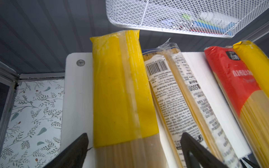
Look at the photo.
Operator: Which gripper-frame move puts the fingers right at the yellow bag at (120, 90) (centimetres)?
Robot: left by 1.5, up by 3.6, forward by 2.7
